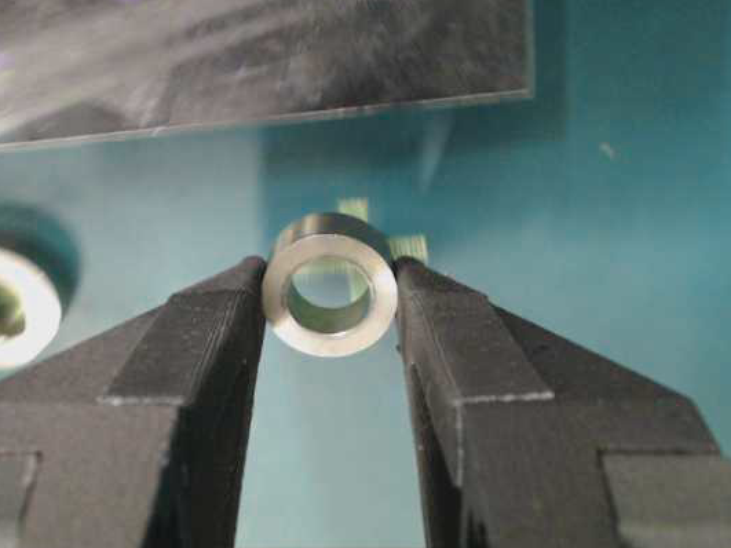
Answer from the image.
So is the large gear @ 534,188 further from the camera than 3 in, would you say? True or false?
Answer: not in frame
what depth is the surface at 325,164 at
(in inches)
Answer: around 6.7 in
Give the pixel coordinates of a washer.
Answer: 329,285
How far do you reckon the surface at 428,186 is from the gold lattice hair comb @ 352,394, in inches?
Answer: not visible
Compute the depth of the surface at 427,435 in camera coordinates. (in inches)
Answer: around 5.0 in
